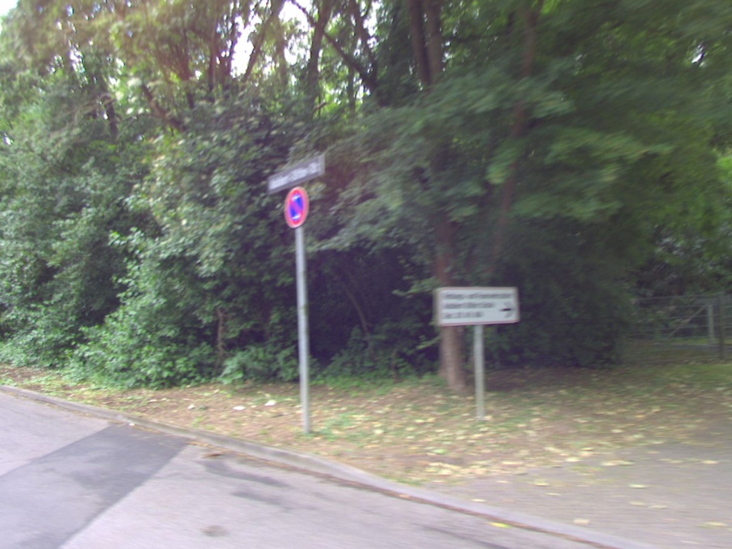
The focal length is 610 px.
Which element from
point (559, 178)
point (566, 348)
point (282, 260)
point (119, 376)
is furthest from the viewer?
point (119, 376)

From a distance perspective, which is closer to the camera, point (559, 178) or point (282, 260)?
point (559, 178)

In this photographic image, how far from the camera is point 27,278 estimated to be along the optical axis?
13727 mm

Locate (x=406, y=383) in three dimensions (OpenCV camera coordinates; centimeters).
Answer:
(64, 168, 970)

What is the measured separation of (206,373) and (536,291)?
601 cm

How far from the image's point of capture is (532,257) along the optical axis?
10347 millimetres

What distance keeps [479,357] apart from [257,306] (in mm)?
3917

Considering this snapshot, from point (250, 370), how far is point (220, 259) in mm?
2445

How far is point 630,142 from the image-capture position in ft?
18.8

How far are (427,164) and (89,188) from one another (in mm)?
10003

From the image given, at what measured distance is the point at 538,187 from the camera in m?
7.21

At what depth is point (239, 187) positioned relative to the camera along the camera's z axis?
32.4 feet

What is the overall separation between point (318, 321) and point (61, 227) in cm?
704

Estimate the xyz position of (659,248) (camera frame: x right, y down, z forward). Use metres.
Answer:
(4.95, -0.42, 10.59)

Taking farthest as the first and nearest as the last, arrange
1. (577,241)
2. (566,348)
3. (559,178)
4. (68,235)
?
(68,235), (566,348), (577,241), (559,178)

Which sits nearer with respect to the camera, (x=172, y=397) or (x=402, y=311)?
(x=172, y=397)

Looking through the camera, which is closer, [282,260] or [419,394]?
[419,394]

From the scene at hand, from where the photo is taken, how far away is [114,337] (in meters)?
11.1

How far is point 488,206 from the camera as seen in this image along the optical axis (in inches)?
294

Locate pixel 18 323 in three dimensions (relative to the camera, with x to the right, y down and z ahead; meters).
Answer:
(-8.89, 1.22, 15.37)

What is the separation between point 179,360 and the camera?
35.0 feet

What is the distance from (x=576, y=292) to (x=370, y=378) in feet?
13.8

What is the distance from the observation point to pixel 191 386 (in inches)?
406
